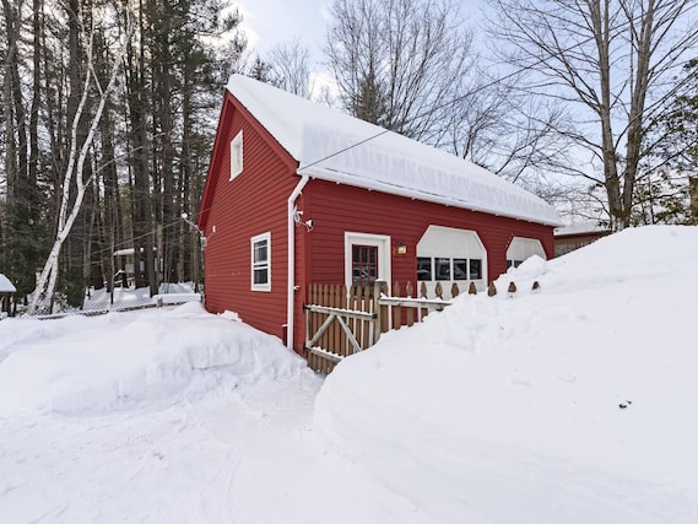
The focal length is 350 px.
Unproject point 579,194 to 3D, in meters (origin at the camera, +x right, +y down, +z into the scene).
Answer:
(9.16, -2.68, 14.02)

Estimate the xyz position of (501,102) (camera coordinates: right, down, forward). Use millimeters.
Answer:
(7235, -7595, 16708)

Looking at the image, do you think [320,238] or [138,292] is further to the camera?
[138,292]

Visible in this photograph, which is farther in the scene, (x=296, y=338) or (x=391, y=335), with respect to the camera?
(x=296, y=338)

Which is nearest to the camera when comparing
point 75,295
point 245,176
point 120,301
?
point 245,176

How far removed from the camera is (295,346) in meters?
6.29

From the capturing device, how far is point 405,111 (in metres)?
17.8

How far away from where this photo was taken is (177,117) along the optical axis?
17.5 meters

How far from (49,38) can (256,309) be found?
49.1 feet

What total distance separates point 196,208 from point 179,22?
8945 mm

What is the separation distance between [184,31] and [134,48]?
3076 mm

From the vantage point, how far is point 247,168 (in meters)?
8.49

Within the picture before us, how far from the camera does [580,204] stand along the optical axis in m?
15.0

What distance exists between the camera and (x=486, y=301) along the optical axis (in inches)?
131

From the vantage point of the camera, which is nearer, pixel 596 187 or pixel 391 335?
pixel 391 335

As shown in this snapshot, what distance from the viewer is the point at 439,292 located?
13.1 ft

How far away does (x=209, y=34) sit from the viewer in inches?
657

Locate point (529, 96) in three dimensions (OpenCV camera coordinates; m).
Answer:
(6.09, -5.60, 11.89)

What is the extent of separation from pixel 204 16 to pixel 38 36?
6.84 metres

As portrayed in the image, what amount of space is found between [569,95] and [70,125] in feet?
60.6

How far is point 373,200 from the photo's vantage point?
7.02 m

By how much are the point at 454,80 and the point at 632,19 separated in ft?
28.2

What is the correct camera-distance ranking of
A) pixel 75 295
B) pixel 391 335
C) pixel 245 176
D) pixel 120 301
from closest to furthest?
pixel 391 335, pixel 245 176, pixel 75 295, pixel 120 301
